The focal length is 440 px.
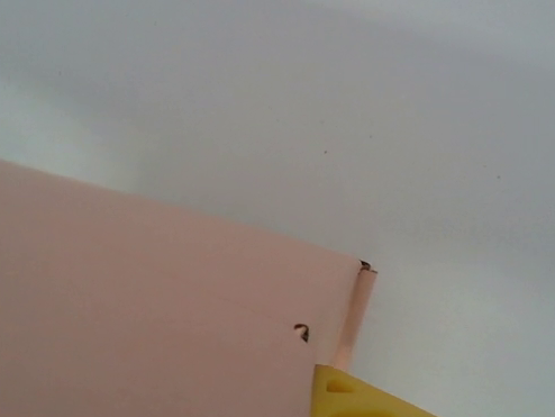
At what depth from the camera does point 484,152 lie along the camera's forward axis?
24.5 centimetres

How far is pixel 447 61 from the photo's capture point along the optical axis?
0.260m

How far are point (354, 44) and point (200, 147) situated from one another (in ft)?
0.369

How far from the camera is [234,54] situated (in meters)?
0.274

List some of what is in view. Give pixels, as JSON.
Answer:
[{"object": "card", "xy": [120, 350]}]

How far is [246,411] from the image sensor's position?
0.071 metres

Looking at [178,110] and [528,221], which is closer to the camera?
[528,221]

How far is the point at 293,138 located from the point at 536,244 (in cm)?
14.5

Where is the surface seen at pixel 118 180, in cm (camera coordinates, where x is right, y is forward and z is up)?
(-9.3, 26.0, 1.6)

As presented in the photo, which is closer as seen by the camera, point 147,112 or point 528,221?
point 528,221

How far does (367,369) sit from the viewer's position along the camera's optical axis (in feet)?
0.727

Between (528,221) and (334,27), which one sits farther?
(334,27)

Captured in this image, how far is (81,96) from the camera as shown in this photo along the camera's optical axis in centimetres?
27.7

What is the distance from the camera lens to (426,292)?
0.751 ft

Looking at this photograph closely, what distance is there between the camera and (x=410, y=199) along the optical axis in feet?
0.795

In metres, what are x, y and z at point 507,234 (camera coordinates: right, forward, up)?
(0.125, 0.232, -0.014)

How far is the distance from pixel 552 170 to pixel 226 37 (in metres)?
0.207

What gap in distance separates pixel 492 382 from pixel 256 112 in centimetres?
19.5
